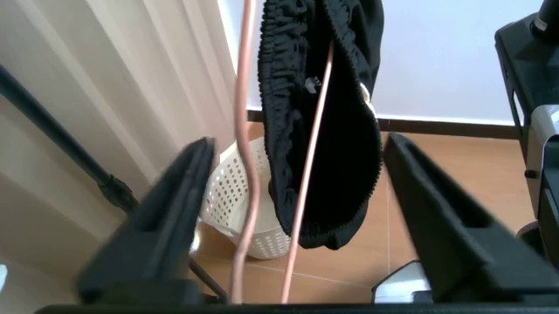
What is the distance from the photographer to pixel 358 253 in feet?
3.563

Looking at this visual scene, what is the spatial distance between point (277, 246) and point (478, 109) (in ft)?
3.643

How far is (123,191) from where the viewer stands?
0.425 meters

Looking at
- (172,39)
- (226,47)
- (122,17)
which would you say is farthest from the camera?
(226,47)

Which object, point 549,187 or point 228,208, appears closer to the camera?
point 549,187

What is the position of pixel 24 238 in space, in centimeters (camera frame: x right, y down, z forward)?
(-52.5, 17.5, 57.3)

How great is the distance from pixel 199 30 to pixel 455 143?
1281 millimetres

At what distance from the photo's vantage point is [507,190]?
1.126m

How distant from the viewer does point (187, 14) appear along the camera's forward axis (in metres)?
1.025

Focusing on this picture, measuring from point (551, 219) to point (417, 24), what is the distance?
3.450 ft

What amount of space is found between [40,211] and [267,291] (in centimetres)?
77.2

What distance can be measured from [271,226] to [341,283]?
33.3cm

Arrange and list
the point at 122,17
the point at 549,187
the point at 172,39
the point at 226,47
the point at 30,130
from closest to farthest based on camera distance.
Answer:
1. the point at 549,187
2. the point at 30,130
3. the point at 122,17
4. the point at 172,39
5. the point at 226,47

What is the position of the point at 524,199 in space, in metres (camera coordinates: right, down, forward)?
(0.966, 0.176, 1.085)

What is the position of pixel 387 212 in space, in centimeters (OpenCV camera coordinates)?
(46.3, 24.3, 118.3)

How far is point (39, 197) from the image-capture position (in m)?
0.548

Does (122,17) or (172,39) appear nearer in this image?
(122,17)

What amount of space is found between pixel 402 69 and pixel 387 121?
30.1cm

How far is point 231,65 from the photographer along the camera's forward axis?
145.2 centimetres

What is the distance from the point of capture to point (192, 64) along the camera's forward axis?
1.110 metres

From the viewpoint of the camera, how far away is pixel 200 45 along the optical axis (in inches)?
45.01

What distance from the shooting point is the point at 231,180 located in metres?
1.129
